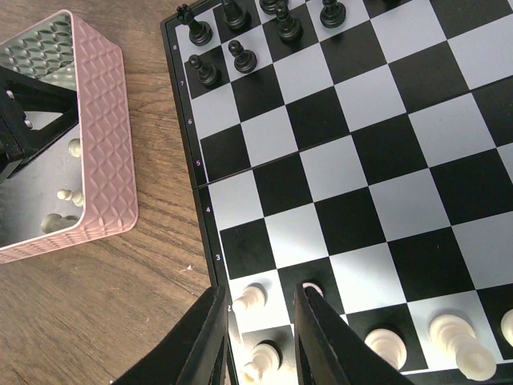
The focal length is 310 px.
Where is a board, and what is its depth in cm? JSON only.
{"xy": [349, 164], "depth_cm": 17.8}
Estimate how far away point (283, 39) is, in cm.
20.5
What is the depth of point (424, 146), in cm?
16.6
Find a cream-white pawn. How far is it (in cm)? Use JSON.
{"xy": [451, 333], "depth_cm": 13.9}
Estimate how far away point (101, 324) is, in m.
0.244
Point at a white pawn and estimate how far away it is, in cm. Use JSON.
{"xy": [264, 364], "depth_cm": 16.7}
